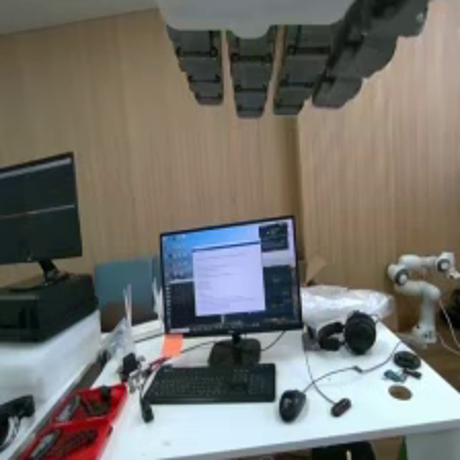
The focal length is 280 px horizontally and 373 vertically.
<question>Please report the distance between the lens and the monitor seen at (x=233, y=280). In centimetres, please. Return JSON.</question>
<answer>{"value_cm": 110.0}</answer>
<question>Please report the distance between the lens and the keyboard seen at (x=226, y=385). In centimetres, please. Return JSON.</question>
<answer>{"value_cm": 94.1}</answer>
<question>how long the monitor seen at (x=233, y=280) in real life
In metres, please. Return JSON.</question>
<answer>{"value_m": 0.537}</answer>
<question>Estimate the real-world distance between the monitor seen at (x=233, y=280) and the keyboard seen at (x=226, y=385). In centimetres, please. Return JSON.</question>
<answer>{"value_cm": 29.2}</answer>
